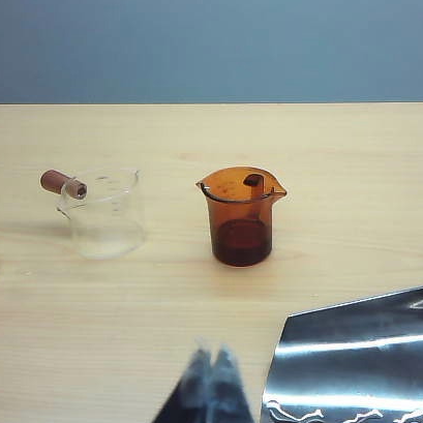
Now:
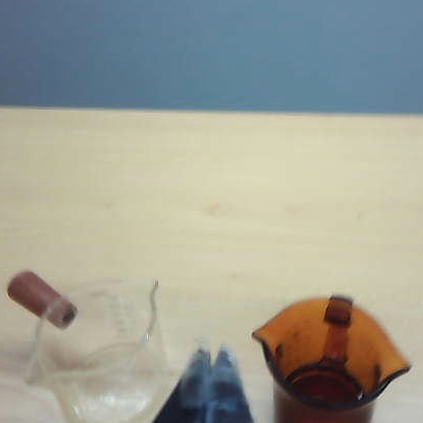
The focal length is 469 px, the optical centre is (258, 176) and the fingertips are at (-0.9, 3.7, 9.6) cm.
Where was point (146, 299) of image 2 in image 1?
[132, 177]
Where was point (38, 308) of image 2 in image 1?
[60, 186]
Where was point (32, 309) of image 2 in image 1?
[55, 190]
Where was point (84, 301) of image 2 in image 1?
[91, 182]
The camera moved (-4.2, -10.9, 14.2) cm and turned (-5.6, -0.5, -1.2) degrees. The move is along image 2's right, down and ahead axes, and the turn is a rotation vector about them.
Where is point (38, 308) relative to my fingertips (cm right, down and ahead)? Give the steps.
Same point in image 1: (60, 186)
Lens distortion: small
Without the rotation = (60, 186) rotated by (5.6, 0.5, 1.2) degrees = (65, 136)
Parallax in y = 136 - 308 = -172 px
Pixels from centre = 136 - 176 = -40 px
Depth = (focal length × move down - pixels from centre × move ahead) / parallax = (469 × (-10.9) - (-40) × 14.2) / (-172) = (-5112.1 - (-568)) / (-172) = -4544.1 / (-172) = 26.4 cm
Right of the camera = (x - centre x) × depth / focal length = (38 - 258) × 26.4 / 469 = -12.4 cm
Down from the camera = (y - centre y) × depth / focal length = (308 - 176) × 26.4 / 469 = 7.4 cm
From the fingertips = (right, down, depth) - fingertips = (-12.4, 7.4, 26.4) - (-0.9, 3.7, 9.6) = (-11.5, 3.7, 16.8) cm
Is that point where the fingertips would close? no
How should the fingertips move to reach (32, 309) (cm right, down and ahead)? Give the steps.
Same point in image 1: (55, 190)
Lens distortion: small
Without the rotation = (55, 190) rotated by (5.6, 0.5, 1.2) degrees = (60, 140)
Parallax in y = 140 - 309 = -169 px
Pixels from centre = 140 - 176 = -36 px
Depth = (focal length × move down - pixels from centre × move ahead) / parallax = (469 × (-10.9) - (-36) × 14.2) / (-169) = (-5112.1 - (-511.2)) / (-169) = -4600.9 / (-169) = 27.2 cm
Right of the camera = (x - centre x) × depth / focal length = (32 - 258) × 27.2 / 469 = -13.1 cm
Down from the camera = (y - centre y) × depth / focal length = (309 - 176) × 27.2 / 469 = 7.7 cm
From the fingertips = (right, down, depth) - fingertips = (-13.1, 7.7, 27.2) - (-0.9, 3.7, 9.6) = (-12.2, 4.0, 17.6) cm
Is that point where the fingertips would close? no
